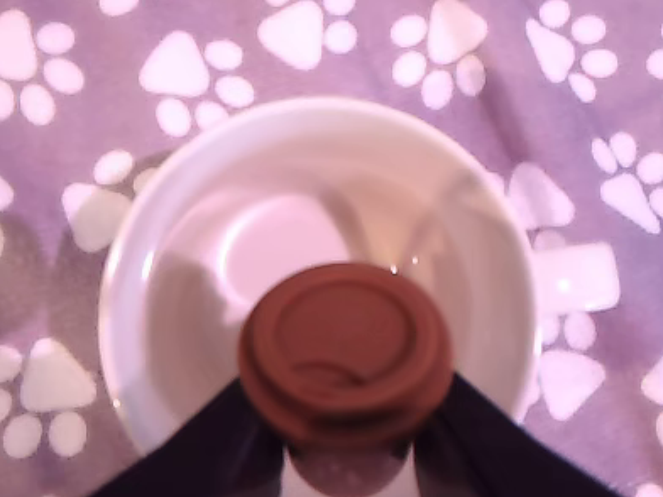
brown coffee capsule pixel:
(345, 357)
white mug pixel:
(149, 298)
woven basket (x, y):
not in frame
range the surface at (269, 41) to the surface at (54, 409) (centimeters):
12
the surface at (337, 398) z-depth (centimeters):
10
